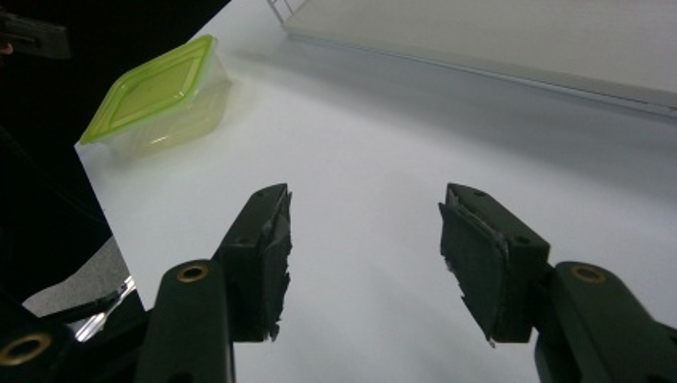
1. In the actual world, the spot at 340,238 is how far from the spot at 422,323?
Estimated: 7.1 cm.
2. In the actual world, the spot at 527,334 is how far from the spot at 304,64?
Estimated: 31.7 cm.
3. In the actual world, the spot at 489,128 is how far from the spot at 366,169?
Estimated: 8.1 cm.
4. Report the depth value at the spot at 366,169.
23.8 cm, roughly.
5. Answer this for the image: the spot at 422,323 closer to the camera than the spot at 304,64?
Yes
6. Please tell me whether the spot at 489,128 or the spot at 527,334 is farther from the camera.
I think the spot at 489,128.
7. Is the spot at 235,192 farther from the camera than the spot at 340,238, or is it the other way around?
Farther: the spot at 235,192
